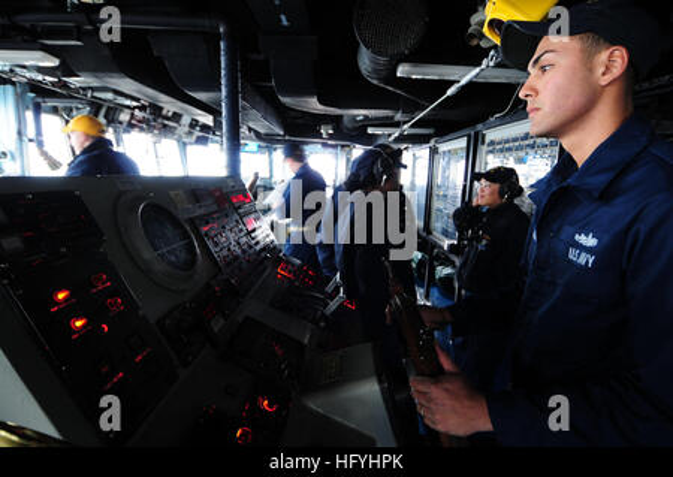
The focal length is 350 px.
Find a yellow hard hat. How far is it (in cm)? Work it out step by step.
Position in the image: (85, 126)
Opposite edges: (68, 123), (103, 127)
Size in the image = sqrt((103 - 68)**2 + (127 - 123)**2) = 35 px
Real size ~ 27.1 cm
Distance = focal length * real size / size in the image = 350 * 27.1 / 35 = 271.0 cm
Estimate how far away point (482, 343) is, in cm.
234.2
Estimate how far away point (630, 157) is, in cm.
102.8
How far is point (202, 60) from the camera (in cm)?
258.7
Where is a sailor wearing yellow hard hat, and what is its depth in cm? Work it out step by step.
Position in the image: (93, 150)
Opposite edges: (63, 130), (138, 174)
Size in the image = sqrt((138 - 63)**2 + (174 - 130)**2) = 87 px
Real size ~ 59.8 cm
Distance = focal length * real size / size in the image = 350 * 59.8 / 87 = 240.6 cm
